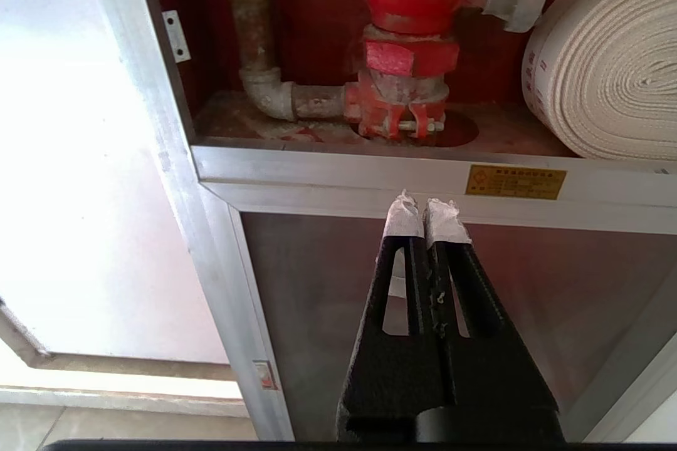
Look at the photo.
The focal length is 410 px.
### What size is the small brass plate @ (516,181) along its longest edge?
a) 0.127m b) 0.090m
b) 0.090m

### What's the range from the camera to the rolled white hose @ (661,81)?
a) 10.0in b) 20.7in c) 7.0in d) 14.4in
d) 14.4in

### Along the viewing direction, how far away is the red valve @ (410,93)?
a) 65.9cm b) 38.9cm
b) 38.9cm

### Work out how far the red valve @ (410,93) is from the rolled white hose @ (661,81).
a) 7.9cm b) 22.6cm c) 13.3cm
b) 22.6cm

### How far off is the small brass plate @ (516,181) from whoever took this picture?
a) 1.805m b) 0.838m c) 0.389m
c) 0.389m

